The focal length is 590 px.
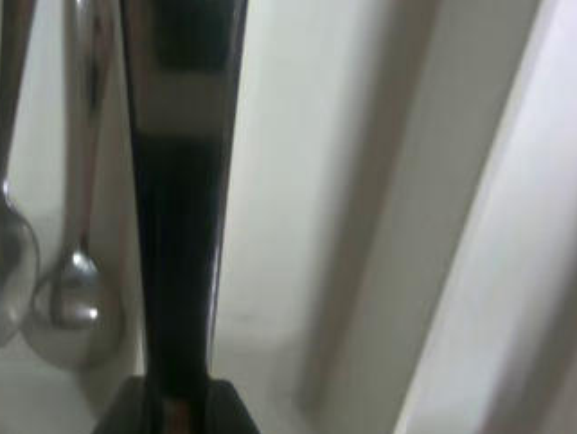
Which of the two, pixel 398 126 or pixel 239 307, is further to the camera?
pixel 239 307

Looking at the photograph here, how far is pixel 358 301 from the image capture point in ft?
0.867

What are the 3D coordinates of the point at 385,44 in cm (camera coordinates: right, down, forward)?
(3.5, -6.5, 22.6)

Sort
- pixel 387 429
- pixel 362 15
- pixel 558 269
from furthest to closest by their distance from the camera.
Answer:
pixel 558 269 > pixel 387 429 > pixel 362 15

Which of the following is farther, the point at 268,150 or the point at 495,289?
the point at 495,289

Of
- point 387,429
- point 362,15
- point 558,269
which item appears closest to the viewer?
point 362,15

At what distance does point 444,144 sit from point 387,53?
0.133 feet

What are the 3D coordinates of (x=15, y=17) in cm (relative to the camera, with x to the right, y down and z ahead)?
(-10.0, -7.4, 19.8)

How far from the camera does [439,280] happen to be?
221mm

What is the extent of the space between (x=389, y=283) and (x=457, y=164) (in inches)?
2.28

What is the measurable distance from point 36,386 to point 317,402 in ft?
0.424

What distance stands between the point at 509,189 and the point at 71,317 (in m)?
0.191

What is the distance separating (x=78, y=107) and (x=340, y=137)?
0.104 m

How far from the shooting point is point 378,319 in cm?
25.3

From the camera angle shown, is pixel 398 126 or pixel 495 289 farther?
pixel 495 289

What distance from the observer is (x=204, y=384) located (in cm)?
7.6

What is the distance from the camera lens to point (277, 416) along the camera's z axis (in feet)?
0.918

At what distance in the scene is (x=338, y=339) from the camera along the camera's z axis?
0.274 meters

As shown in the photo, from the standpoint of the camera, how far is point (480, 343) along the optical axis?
289 mm

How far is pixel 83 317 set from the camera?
0.242 m

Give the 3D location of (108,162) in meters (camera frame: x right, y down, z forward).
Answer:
(-0.072, -0.022, 0.226)

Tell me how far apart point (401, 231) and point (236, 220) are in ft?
0.215

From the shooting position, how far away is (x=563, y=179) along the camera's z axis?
0.260 metres
